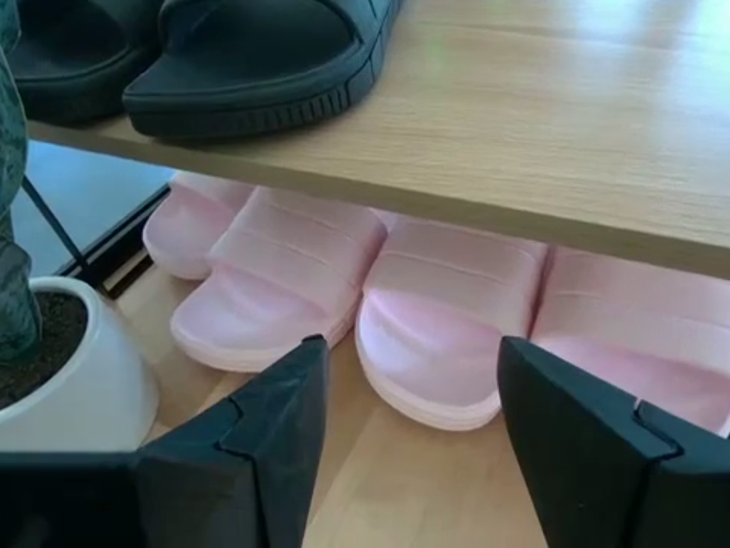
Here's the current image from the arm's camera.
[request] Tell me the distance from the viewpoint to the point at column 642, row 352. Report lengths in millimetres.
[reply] 228 millimetres
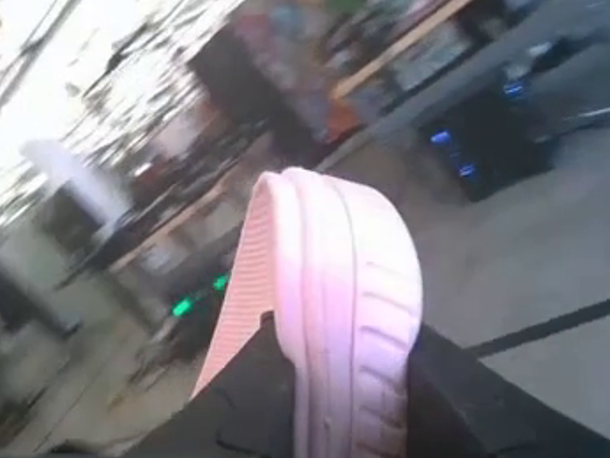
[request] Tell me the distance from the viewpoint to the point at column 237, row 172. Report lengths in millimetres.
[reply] 3821 millimetres
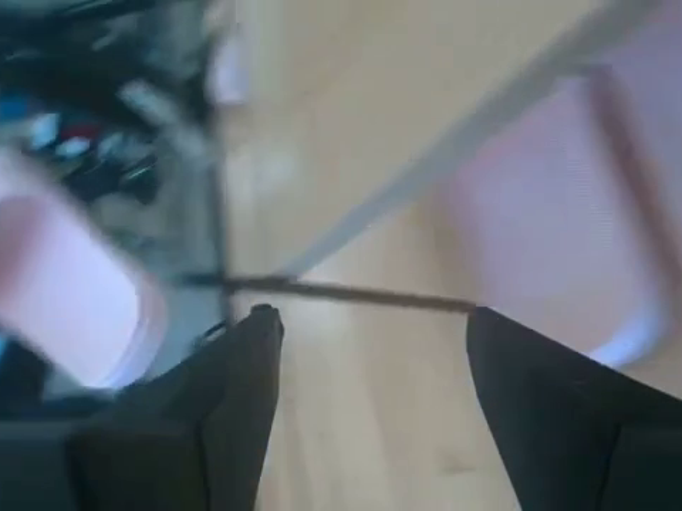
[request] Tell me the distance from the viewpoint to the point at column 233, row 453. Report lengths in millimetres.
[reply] 70 millimetres
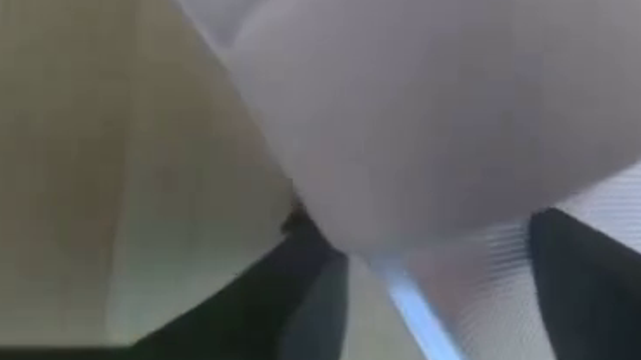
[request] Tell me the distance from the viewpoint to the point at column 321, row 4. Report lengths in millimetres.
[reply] 94 millimetres
